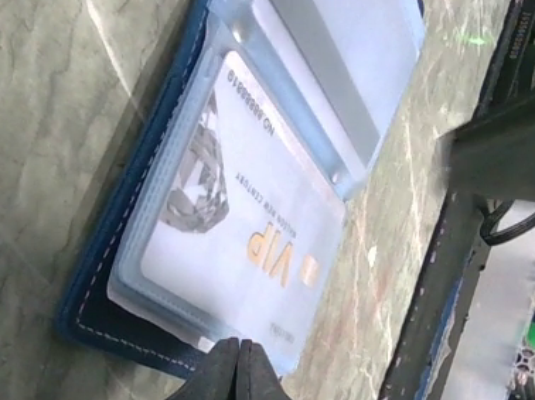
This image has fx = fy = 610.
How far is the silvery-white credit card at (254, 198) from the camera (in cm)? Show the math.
True size ≈ 6.0 cm
Edges: (196, 333), (286, 124)
Size in the image = sqrt((286 - 196)^2 + (333 - 124)^2) = 228 px
Depth = focal length * true size / size in the image = 610 * 6.0 / 228 = 16.1 cm
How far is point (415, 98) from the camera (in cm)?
26.3
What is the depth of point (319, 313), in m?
0.232
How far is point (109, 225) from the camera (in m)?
0.124
